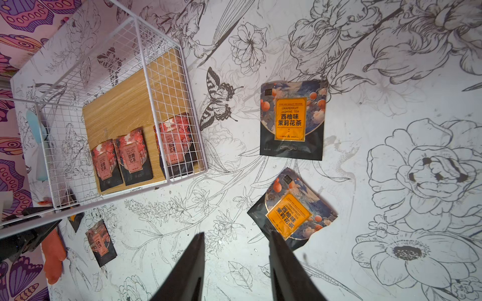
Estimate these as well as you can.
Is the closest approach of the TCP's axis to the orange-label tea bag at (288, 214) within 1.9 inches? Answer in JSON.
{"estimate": false}

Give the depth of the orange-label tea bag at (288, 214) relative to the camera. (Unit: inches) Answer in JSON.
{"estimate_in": 8.7}

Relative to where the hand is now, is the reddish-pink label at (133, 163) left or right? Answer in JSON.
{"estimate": "left"}

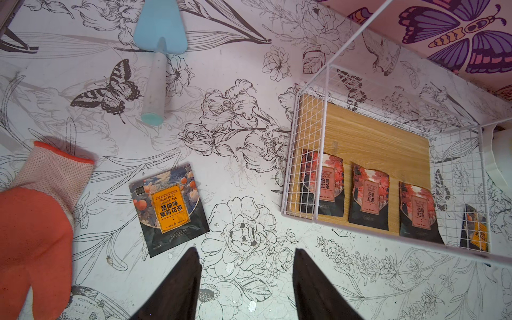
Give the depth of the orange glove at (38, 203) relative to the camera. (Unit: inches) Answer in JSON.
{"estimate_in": 7.7}

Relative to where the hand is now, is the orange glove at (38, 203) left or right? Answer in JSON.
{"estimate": "left"}

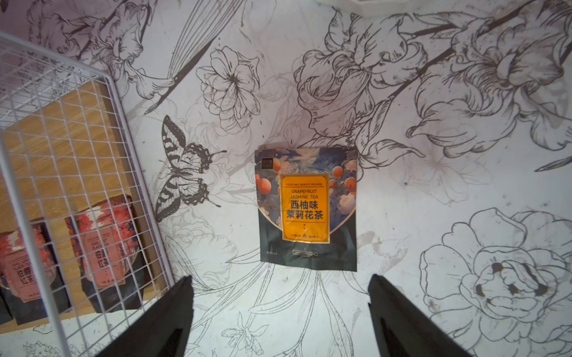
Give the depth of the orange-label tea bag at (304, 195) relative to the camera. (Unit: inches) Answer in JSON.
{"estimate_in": 6.1}

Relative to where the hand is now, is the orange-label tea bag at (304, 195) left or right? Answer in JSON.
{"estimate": "right"}

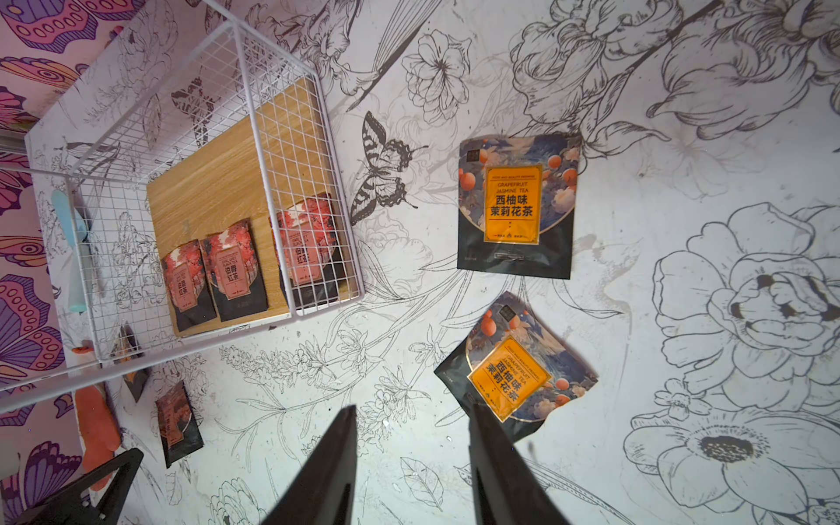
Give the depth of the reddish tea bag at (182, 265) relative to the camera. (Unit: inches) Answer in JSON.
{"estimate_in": 13.9}

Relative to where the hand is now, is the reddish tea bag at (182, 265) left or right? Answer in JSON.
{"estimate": "left"}

